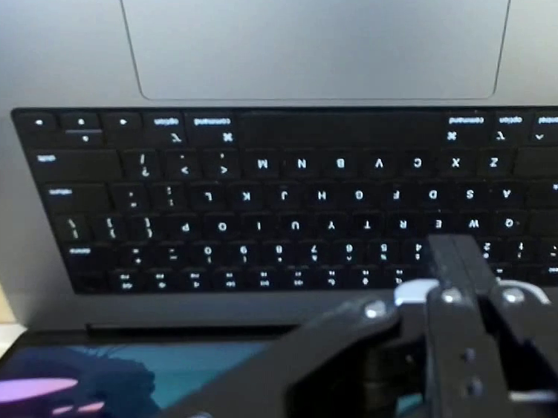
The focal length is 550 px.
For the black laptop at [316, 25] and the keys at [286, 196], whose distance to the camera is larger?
keys
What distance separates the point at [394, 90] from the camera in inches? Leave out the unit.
9.6
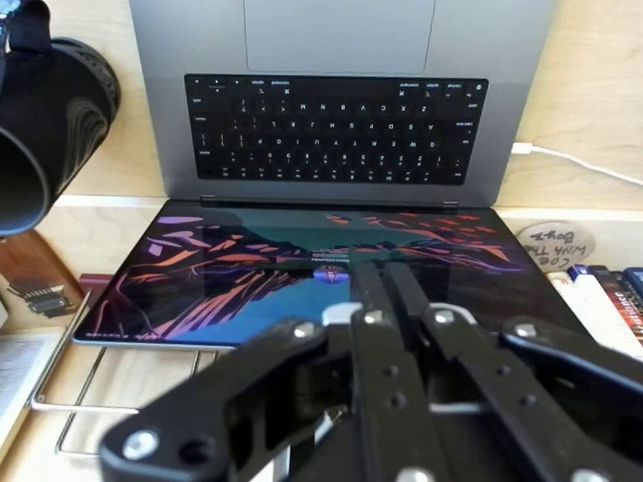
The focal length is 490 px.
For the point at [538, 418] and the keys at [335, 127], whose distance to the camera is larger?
keys at [335, 127]
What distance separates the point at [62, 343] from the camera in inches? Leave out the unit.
23.3
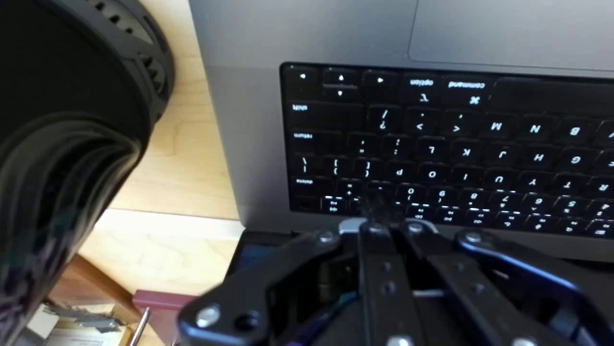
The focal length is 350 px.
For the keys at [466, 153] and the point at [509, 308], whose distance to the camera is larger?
keys at [466, 153]
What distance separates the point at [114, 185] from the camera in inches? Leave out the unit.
6.2
